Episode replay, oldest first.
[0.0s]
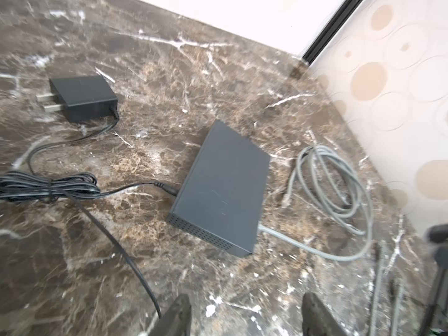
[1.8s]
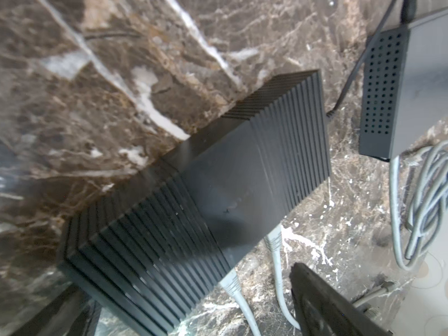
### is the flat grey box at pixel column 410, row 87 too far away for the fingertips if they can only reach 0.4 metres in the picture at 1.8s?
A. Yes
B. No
B.

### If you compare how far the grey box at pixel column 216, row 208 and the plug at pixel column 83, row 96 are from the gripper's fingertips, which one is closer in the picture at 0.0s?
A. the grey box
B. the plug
A.

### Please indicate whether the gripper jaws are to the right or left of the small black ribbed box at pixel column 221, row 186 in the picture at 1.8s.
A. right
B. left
B.

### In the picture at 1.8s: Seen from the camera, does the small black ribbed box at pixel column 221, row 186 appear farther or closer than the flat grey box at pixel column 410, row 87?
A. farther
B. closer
B.

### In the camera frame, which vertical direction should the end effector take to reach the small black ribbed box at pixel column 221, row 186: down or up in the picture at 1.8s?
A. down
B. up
B.

